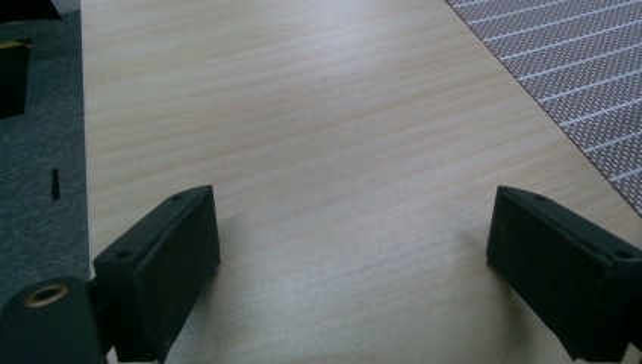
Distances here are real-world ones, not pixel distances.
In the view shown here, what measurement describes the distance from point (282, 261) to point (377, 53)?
0.099 metres

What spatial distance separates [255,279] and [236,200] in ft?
0.089

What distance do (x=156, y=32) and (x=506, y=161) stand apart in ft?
0.521

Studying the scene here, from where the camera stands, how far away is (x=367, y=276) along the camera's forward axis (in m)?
0.099

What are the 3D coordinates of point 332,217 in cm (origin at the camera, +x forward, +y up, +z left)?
(10.8, -1.2, -0.3)

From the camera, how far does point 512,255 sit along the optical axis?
3.14 inches

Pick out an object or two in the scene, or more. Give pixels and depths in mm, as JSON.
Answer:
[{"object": "striped placemat", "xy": [576, 84], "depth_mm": 136}]

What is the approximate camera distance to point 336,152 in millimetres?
120

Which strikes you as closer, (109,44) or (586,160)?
(586,160)

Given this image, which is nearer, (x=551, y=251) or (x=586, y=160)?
(x=551, y=251)

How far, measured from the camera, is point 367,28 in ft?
0.501

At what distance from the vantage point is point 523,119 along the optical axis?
128 millimetres

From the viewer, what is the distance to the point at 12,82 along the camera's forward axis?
3.510ft

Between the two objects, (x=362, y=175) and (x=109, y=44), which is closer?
(x=362, y=175)

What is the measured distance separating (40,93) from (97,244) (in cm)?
130.5

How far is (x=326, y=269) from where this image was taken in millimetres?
100

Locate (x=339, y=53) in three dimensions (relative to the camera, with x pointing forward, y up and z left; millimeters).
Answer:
(144, 56, -8)

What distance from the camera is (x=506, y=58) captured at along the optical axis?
144 mm
